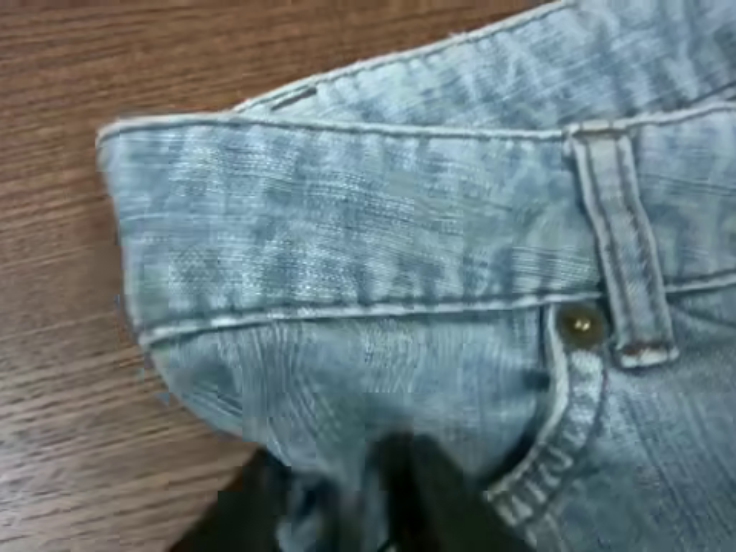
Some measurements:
Locate the small brass rivet with one point.
Answer:
[580, 324]
how far apart point [443, 333] and point [322, 315]
Tell me briefly.
Answer:
Roughly 2.4 centimetres in a straight line.
